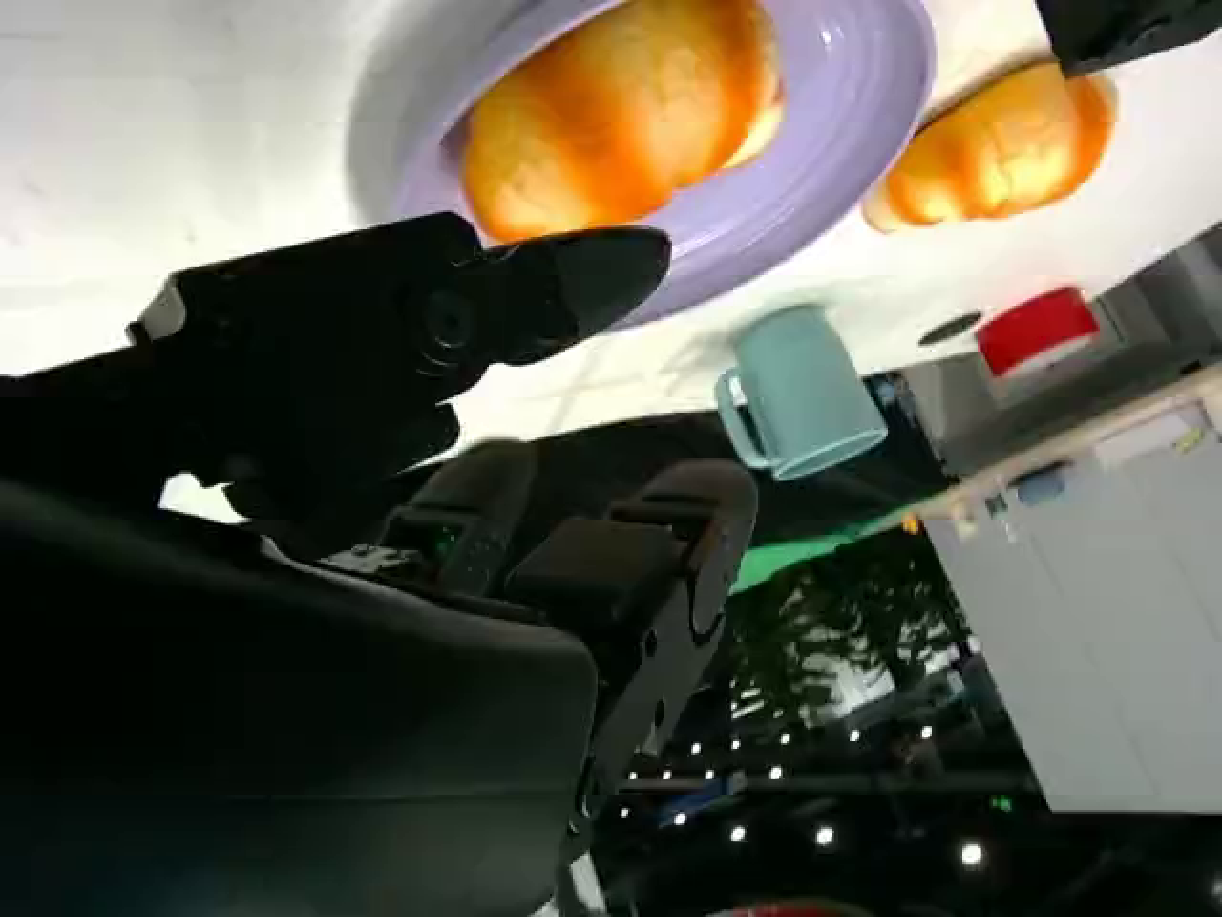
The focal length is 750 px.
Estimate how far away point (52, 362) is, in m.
0.276
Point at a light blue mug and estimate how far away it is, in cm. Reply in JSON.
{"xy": [802, 392], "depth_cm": 46.3}
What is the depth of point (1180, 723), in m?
2.116
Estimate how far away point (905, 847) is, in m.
4.256
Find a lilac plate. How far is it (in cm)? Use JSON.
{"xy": [860, 115], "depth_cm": 27.8}
